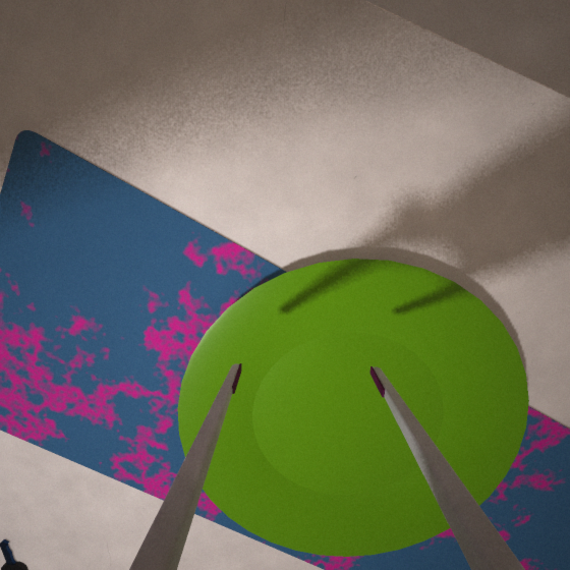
Compare the depth of point 467,422 and the key located at 10,559; which is closer to the camera?
point 467,422
Tell me if the plate located at 330,416 is nearer to the camera than 37 cm. Return a boolean.
true
If I'm looking through this camera, how far away is point 558,217?
17.8 cm
Estimate, in the real 3D scene, the distance from point 140,308 to the plate located at 330,416.
17.2 cm
Estimate how far the key located at 10,559 lies from point 91,520 in the physical scene.
10.1 cm
I'd like the distance from the camera to point 140,308.
19.6 cm
